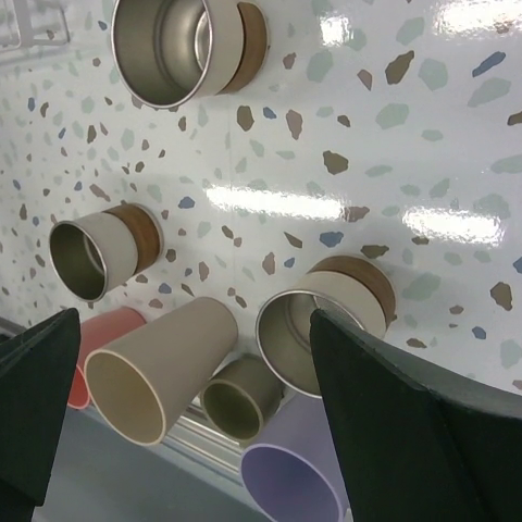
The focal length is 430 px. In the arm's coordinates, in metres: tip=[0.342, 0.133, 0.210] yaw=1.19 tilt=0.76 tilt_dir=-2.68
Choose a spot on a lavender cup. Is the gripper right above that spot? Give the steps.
Lavender cup: at (298, 484)
Where the gripper would land: (361, 202)
Gap right in the picture ≈ 0.002 m
Gap up in the picture ≈ -0.209 m
Picture right, in the arm's axes = (cos(yaw), sin(yaw)) = (cos(1.19), sin(1.19)) = (0.372, 0.928)
Picture up, in the arm's axes = (-sin(yaw), cos(yaw)) = (-0.928, 0.372)
Move = gap right × picture right + gap up × picture up = 0.002 × (0.372, 0.928) + (-0.209) × (-0.928, 0.372) = (0.195, -0.076) m
Goal = tip + move = (0.342, 0.133) + (0.195, -0.076) = (0.537, 0.057) m
Distance to move = √(0.195² + (-0.076)²) = 0.209 m
Lined up (within 0.02 m)? 0.209 ≥ 0.02, so no
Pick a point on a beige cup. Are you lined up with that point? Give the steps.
Beige cup: at (157, 370)
Where the gripper would land: (361, 202)
Gap right in the picture ≈ -0.099 m
Gap up in the picture ≈ -0.117 m
Picture right, in the arm's axes = (cos(yaw), sin(yaw)) = (cos(1.19), sin(1.19)) = (0.372, 0.928)
Picture up, in the arm's axes = (-sin(yaw), cos(yaw)) = (-0.928, 0.372)
Move = gap right × picture right + gap up × picture up = -0.099 × (0.372, 0.928) + (-0.117) × (-0.928, 0.372) = (0.072, -0.135) m
Goal = tip + move = (0.342, 0.133) + (0.072, -0.135) = (0.414, -0.002) m
Distance to move = √(0.072² + (-0.135)²) = 0.153 m
Lined up (within 0.02 m)? 0.153 ≥ 0.02, so no
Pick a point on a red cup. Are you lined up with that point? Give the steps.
Red cup: at (102, 325)
Where the gripper would land: (361, 202)
Gap right in the picture ≈ -0.232 m
Gap up in the picture ≈ -0.156 m
Picture right, in the arm's axes = (cos(yaw), sin(yaw)) = (cos(1.19), sin(1.19)) = (0.372, 0.928)
Picture up, in the arm's axes = (-sin(yaw), cos(yaw)) = (-0.928, 0.372)
Move = gap right × picture right + gap up × picture up = -0.232 × (0.372, 0.928) + (-0.156) × (-0.928, 0.372) = (0.058, -0.273) m
Goal = tip + move = (0.342, 0.133) + (0.058, -0.273) = (0.400, -0.140) m
Distance to move = √(0.058² + (-0.273)²) = 0.279 m
Lined up (within 0.02 m)? 0.279 ≥ 0.02, so no
